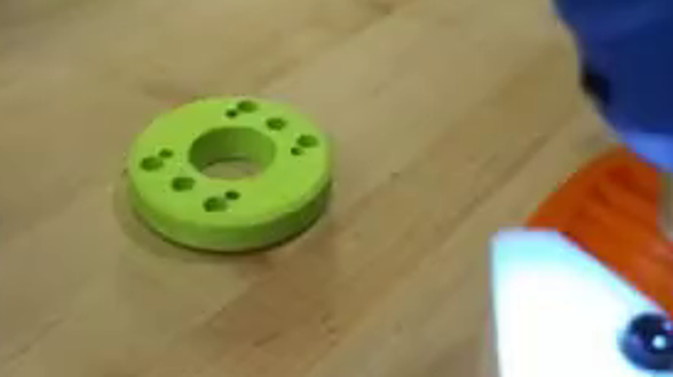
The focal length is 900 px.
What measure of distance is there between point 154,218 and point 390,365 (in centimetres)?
11.8

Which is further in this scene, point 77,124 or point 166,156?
point 77,124

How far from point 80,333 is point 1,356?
0.089 feet

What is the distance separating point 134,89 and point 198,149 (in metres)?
0.08

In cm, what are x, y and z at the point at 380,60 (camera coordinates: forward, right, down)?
(50.9, 2.6, -7.3)

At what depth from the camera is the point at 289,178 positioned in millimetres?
398

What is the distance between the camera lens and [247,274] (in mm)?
382

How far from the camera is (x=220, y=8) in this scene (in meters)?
0.54

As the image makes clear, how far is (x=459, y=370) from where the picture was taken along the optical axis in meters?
0.35

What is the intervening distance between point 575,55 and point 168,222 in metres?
0.27

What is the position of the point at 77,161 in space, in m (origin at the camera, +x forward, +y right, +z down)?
(0.430, -0.117, -0.013)

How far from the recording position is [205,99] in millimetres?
438

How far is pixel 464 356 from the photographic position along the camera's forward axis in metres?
0.35

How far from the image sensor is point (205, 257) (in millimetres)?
388

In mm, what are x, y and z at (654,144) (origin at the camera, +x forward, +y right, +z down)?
(90, 33, -5)

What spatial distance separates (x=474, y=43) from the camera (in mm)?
529

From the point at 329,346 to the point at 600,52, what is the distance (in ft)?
0.92

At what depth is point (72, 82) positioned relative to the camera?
1.562 ft

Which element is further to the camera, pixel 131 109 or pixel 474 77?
pixel 474 77

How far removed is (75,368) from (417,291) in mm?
134

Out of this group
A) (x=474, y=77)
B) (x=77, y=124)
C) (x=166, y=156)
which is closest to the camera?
(x=166, y=156)

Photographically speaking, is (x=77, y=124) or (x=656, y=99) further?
(x=77, y=124)

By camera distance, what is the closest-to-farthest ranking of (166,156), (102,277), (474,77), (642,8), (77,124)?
(642,8) < (102,277) < (166,156) < (77,124) < (474,77)
